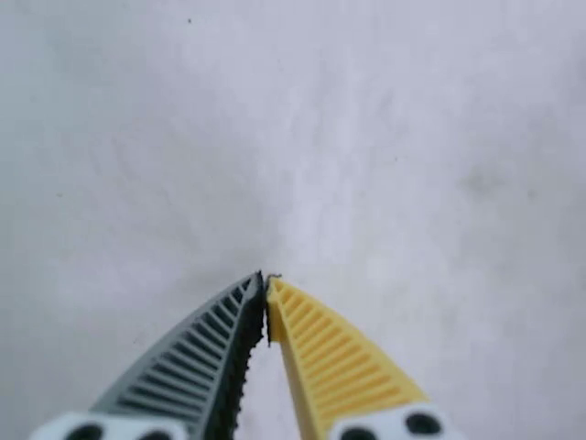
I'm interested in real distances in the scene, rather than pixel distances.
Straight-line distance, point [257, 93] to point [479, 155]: 0.07 meters.
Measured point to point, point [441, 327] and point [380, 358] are 0.05 meters apart.
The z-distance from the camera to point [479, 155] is 0.13 meters.
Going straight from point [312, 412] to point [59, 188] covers 0.11 meters.
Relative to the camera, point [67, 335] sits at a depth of 0.15 meters.
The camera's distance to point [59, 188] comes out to 0.14 meters.
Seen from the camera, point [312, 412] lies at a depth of 0.08 meters.
